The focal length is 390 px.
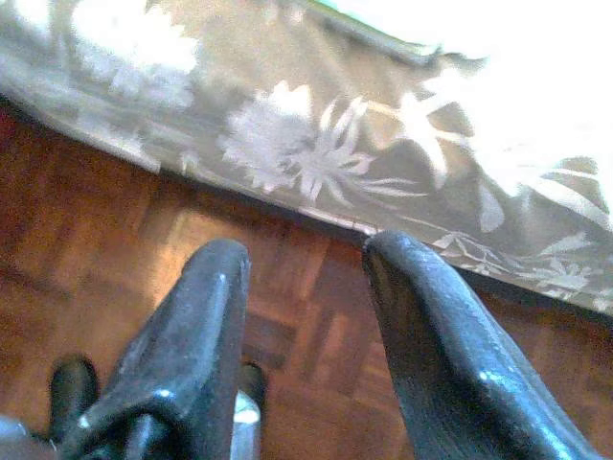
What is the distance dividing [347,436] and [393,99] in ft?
1.955

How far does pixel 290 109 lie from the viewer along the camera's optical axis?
13.21 inches

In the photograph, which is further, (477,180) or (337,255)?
(337,255)

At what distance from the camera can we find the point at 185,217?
2.310 ft

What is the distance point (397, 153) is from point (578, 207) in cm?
17.5

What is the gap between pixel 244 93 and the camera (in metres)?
0.335

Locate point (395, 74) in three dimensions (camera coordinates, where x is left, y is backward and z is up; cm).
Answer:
(-7.0, -29.9, 11.8)

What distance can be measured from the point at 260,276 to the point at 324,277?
11.7cm

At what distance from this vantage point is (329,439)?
672 millimetres

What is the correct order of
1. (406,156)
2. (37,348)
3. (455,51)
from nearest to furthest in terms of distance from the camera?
(455,51) → (406,156) → (37,348)

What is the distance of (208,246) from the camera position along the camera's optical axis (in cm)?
8.6

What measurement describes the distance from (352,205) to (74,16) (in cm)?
32.4

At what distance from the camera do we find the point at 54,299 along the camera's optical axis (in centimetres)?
67.6

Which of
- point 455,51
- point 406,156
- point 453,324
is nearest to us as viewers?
point 453,324

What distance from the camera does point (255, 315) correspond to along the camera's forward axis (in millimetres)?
696

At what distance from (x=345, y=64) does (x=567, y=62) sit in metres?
0.176

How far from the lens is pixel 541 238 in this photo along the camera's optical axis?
398 millimetres

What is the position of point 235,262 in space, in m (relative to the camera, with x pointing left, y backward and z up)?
(0.015, -0.082, -0.008)

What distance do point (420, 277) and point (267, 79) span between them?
283 millimetres

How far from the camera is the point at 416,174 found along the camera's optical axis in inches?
14.32

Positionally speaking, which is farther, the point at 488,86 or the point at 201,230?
the point at 201,230

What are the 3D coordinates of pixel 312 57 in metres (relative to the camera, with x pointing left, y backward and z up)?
(-0.006, -0.300, 0.132)

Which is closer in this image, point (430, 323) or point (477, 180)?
point (430, 323)
